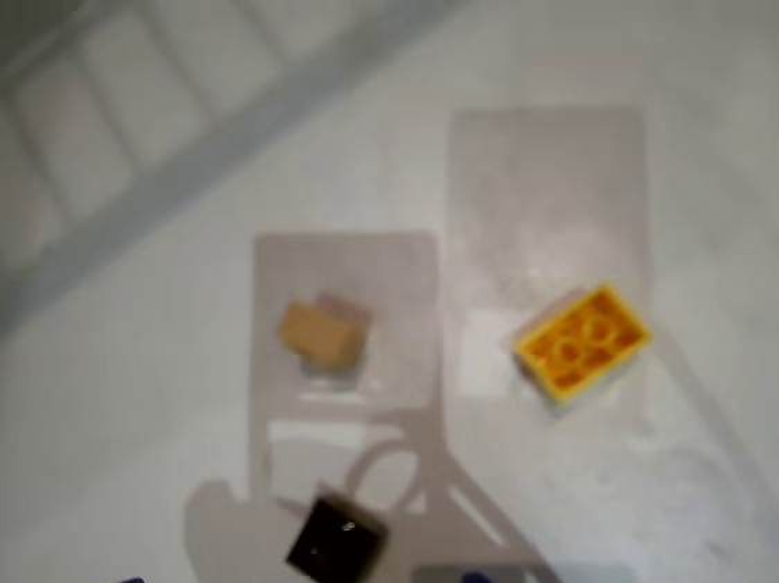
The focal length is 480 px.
Operator: To grasp the orange-yellow brick at (581, 342), what opening width is needed?
Robot: approximately 0.6 in
Operator: What is the true 3D distance from the orange-yellow brick at (581, 342) to the beige brick at (323, 334)?
Robot: approximately 2.2 in
Operator: What's the depth of the black brick at (337, 544) in this frame?
Robot: approximately 4.1 in
